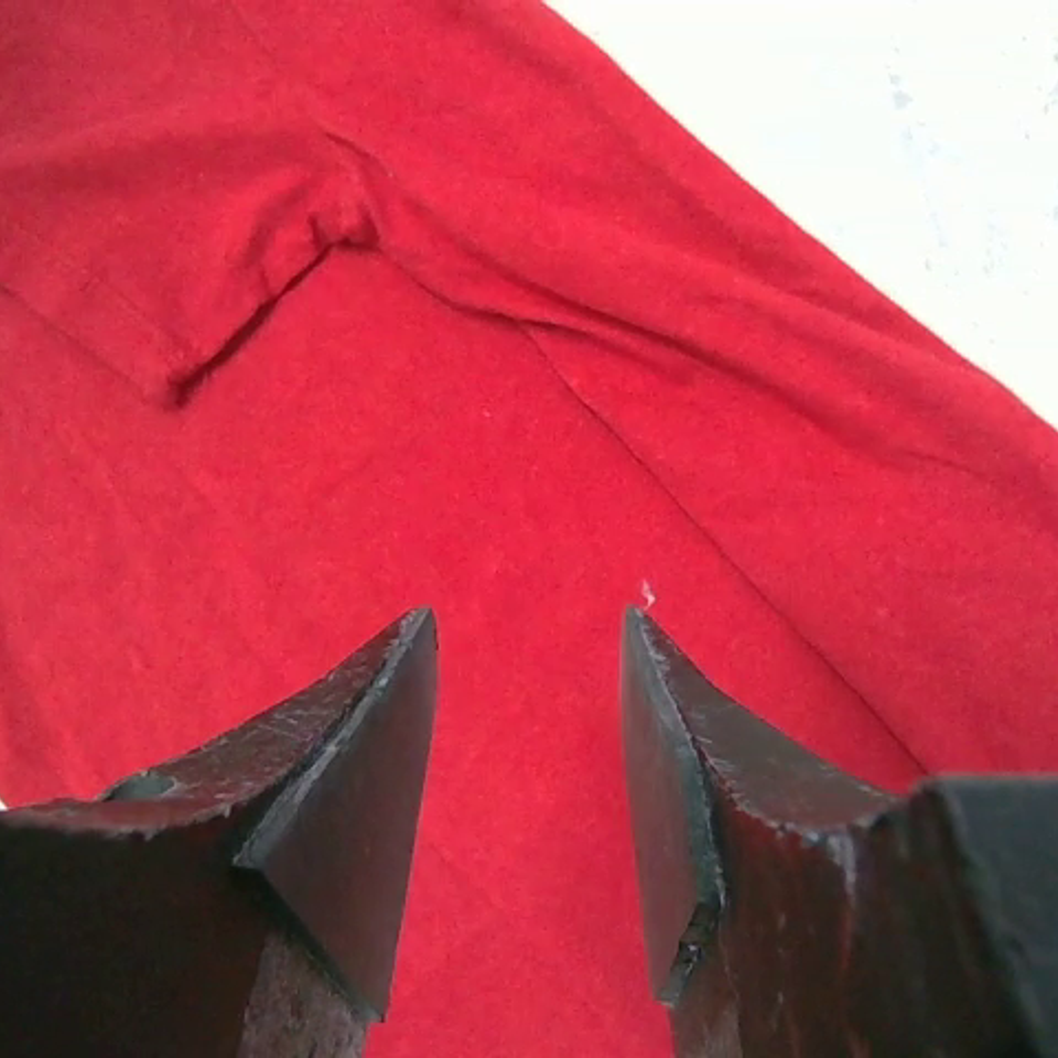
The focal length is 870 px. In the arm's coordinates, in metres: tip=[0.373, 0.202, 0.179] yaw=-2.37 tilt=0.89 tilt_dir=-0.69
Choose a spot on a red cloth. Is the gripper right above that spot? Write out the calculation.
Red cloth: at (270, 325)
Going straight down, the gripper lands at: (608, 579)
Offset right in the picture ≈ -0.129 m
Offset up in the picture ≈ 0.097 m
Picture right, in the arm's axes = (cos(yaw), sin(yaw)) = (cos(-2.37), sin(-2.37)) = (-0.717, -0.697)
Picture up, in the arm's axes = (-sin(yaw), cos(yaw)) = (0.697, -0.717)
Move = offset right * picture right + offset up * picture up = -0.129 * (-0.717, -0.697) + 0.097 * (0.697, -0.717) = (0.160, 0.020) m
New position = tip + move = (0.373, 0.202) + (0.160, 0.020) = (0.533, 0.222) m
Length of the move = sqrt(0.160^2 + 0.020^2) = 0.161 m
Lined up (within 0.02 m)? 0.161 >= 0.02, so no
